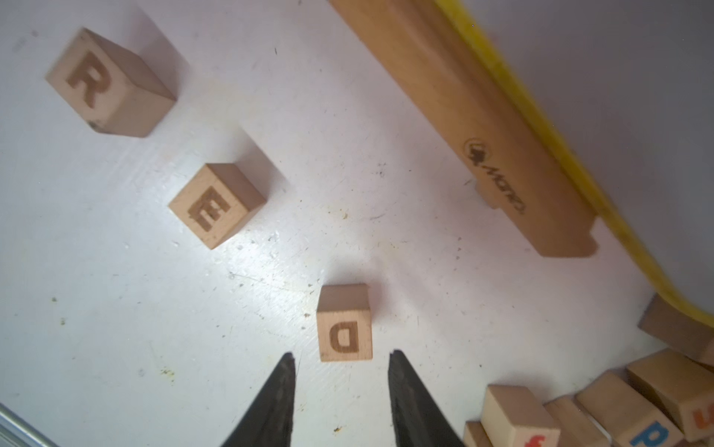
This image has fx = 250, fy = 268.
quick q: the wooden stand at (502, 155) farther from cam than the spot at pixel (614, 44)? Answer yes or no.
no

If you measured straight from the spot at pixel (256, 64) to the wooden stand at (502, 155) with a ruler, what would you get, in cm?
13.2 cm

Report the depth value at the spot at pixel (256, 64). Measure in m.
0.139 m

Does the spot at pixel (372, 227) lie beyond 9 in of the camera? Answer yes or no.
no

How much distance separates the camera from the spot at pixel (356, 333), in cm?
13.5 cm

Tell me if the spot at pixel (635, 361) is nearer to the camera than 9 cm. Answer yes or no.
no

